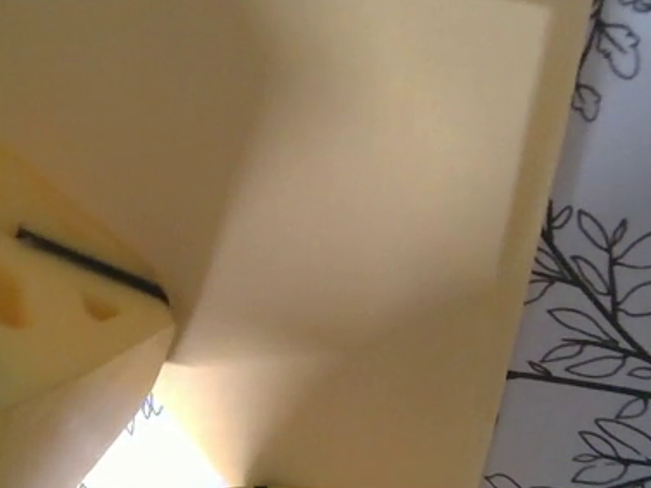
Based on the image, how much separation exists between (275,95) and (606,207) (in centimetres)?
3.3

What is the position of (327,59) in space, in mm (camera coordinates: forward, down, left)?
(67, -18, 0)

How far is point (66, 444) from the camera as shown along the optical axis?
6.0cm

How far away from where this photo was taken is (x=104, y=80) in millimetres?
76

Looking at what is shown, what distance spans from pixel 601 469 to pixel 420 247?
30 mm

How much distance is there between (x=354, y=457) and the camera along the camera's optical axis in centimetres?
8.3

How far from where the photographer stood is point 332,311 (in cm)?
7.7

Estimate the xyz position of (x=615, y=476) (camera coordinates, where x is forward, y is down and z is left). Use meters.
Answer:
(0.073, 0.024, -0.030)

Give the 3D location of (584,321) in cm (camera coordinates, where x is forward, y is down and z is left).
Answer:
(6.8, 0.8, -2.5)

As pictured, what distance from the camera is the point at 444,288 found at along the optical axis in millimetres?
71

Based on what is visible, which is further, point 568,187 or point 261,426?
point 261,426

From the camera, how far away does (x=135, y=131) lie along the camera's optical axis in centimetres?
7.6

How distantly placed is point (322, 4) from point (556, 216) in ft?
0.10

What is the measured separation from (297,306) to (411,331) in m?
0.01

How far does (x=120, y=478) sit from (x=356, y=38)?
0.248ft

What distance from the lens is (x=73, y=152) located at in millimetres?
80

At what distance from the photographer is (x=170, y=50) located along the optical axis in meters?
0.07

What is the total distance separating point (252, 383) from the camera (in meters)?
0.09
